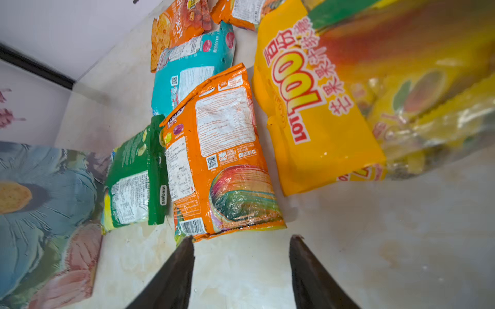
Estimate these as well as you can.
In the camera image, which way should you move to go from the dark green packet @ (138, 178) toward the orange packet @ (222, 195), left or right?
right
Which way in the image would the dark green packet @ (138, 178) need to slide to cover the orange packet @ (222, 195), right or left?
right
